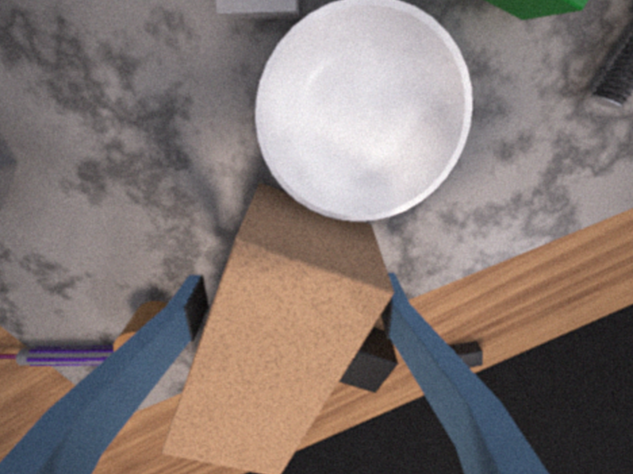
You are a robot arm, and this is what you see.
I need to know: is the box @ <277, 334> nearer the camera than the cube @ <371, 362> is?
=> Yes
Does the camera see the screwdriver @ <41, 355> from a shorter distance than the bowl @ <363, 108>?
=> No
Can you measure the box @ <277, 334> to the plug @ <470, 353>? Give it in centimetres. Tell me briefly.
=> It's about 15.7 cm.
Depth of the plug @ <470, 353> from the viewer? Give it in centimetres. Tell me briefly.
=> About 24.4 cm from the camera.
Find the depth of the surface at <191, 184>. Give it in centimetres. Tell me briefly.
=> Looks like 19.6 cm.
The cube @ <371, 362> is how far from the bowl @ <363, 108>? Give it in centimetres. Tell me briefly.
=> 15.2 cm or so.
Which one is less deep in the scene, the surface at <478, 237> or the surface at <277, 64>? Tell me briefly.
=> It's the surface at <277, 64>.
